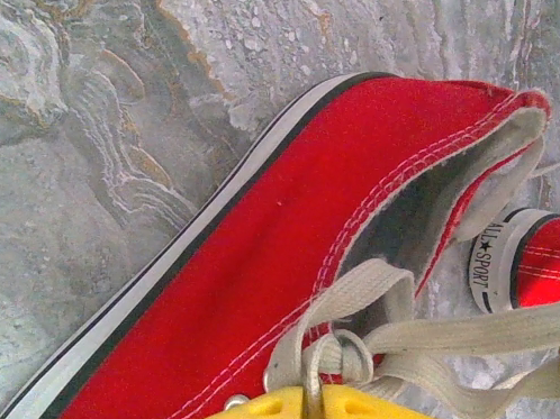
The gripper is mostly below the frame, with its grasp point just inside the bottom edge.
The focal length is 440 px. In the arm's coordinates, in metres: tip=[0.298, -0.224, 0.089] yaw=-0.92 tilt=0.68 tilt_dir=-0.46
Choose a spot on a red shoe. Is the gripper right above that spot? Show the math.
Red shoe: pixel (219, 299)
Spot straight below the gripper: (272, 382)
Offset right in the picture ≈ -0.004 m
Offset up in the picture ≈ 0.016 m
Picture right, in the arm's axes = (cos(yaw), sin(yaw)) = (cos(-0.92), sin(-0.92)) = (0.606, -0.796)
Picture up, in the arm's axes = (-sin(yaw), cos(yaw)) = (0.796, 0.606)
Move = offset right * picture right + offset up * picture up = -0.004 * (0.606, -0.796) + 0.016 * (0.796, 0.606) = (0.010, 0.013) m
Target = tip + move = (0.298, -0.224) + (0.010, 0.013) = (0.308, -0.211) m
Length of the move = sqrt(0.010^2 + 0.013^2) = 0.016 m
Lined up (within 0.02 m)? 0.016 < 0.02, so yes
